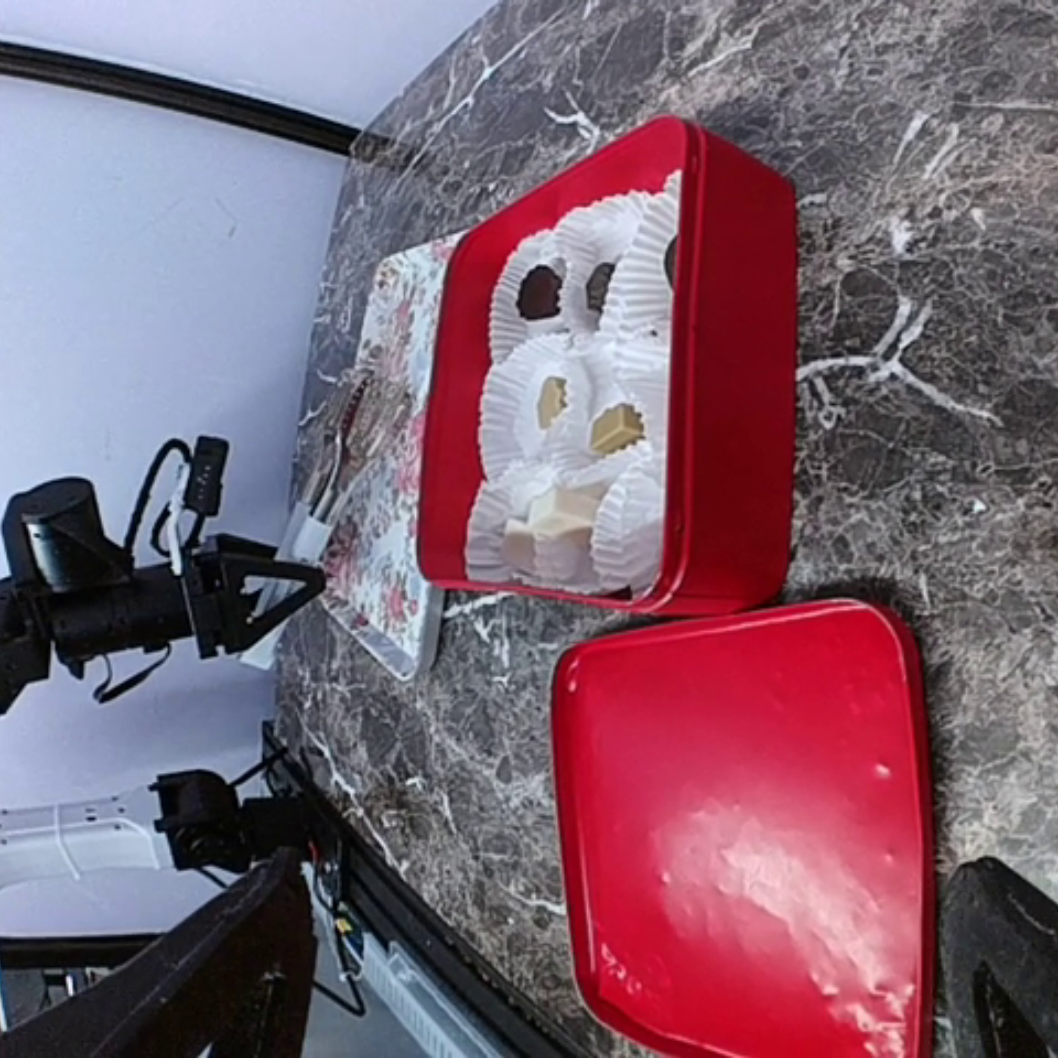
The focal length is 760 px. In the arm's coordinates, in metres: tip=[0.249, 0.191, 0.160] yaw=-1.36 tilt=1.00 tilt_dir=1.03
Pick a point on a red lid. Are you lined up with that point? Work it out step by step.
Red lid: at (741, 759)
Going straight down, the gripper lands at: (1021, 763)
Offset right in the picture ≈ -0.109 m
Offset up in the picture ≈ -0.004 m
Picture right, in the arm's axes = (cos(yaw), sin(yaw)) = (cos(-1.36), sin(-1.36)) = (0.209, -0.978)
Picture up, in the arm's axes = (-sin(yaw), cos(yaw)) = (0.978, 0.209)
Move = offset right × picture right + offset up × picture up = -0.109 × (0.209, -0.978) + (-0.004) × (0.978, 0.209) = (-0.027, 0.106) m
New position = tip + move = (0.249, 0.191) + (-0.027, 0.106) = (0.222, 0.297) m
Distance to move = √((-0.027)² + 0.106²) = 0.109 m
Lined up (within 0.02 m)? 0.109 ≥ 0.02, so no
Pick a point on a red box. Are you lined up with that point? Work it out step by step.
Red box: at (737, 263)
Going straight down, the gripper lands at: (1021, 763)
Offset right in the picture ≈ -0.074 m
Offset up in the picture ≈ 0.169 m
Picture right, in the arm's axes = (cos(yaw), sin(yaw)) = (cos(-1.36), sin(-1.36)) = (0.209, -0.978)
Picture up, in the arm's axes = (-sin(yaw), cos(yaw)) = (0.978, 0.209)
Move = offset right × picture right + offset up × picture up = -0.074 × (0.209, -0.978) + 0.169 × (0.978, 0.209) = (0.150, 0.108) m
New position = tip + move = (0.249, 0.191) + (0.150, 0.108) = (0.399, 0.299) m
Distance to move = √(0.150² + 0.108²) = 0.185 m
Lined up (within 0.02 m)? 0.185 ≥ 0.02, so no
